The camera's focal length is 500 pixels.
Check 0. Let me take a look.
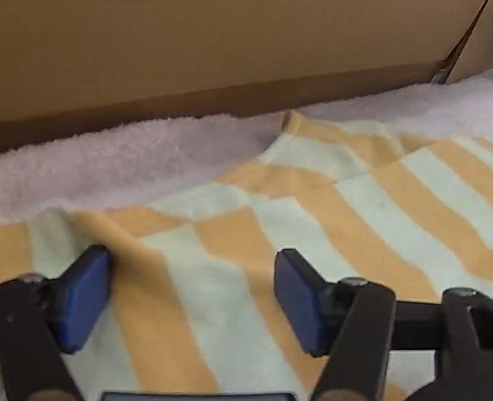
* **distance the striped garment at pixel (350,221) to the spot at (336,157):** 5.5 cm
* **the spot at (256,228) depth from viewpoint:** 17.7 cm
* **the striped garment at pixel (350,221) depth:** 20.0 cm
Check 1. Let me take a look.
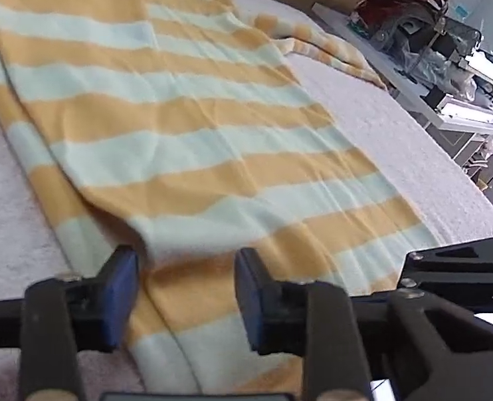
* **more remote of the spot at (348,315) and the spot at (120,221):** the spot at (120,221)
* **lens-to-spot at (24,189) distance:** 17.5 cm
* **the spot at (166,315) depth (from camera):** 16.7 cm
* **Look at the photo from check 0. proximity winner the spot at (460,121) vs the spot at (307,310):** the spot at (307,310)
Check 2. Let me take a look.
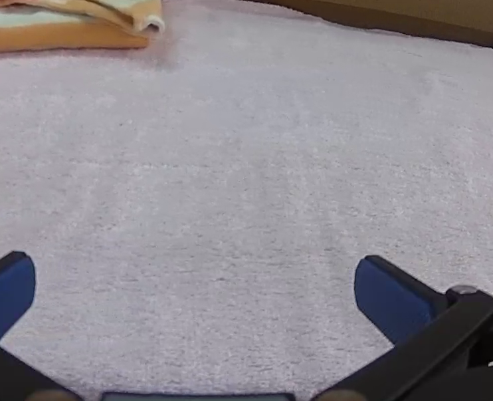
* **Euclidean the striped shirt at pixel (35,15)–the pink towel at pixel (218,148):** 20.7 cm
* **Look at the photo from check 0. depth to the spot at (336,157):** 24.5 cm
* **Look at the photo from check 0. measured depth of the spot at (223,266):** 15.3 cm
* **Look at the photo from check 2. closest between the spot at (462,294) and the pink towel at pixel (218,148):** the spot at (462,294)
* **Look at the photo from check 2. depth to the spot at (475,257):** 26.4 cm
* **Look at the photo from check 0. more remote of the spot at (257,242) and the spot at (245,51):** the spot at (245,51)
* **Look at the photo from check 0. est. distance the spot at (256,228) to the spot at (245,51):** 10.6 cm
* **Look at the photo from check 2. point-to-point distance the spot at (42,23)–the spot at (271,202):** 25.1 cm
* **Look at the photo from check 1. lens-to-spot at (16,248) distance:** 15.5 cm
